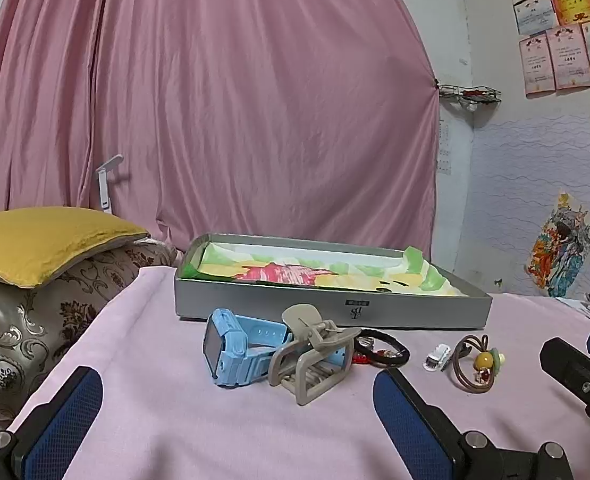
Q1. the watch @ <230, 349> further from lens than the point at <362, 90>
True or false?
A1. False.

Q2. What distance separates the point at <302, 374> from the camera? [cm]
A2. 19 cm.

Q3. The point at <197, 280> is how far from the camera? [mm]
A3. 264 mm.

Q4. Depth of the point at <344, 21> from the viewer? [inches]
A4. 49 in.

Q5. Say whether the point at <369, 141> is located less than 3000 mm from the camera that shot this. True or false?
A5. True.

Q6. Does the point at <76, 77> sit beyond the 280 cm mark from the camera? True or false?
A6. False.

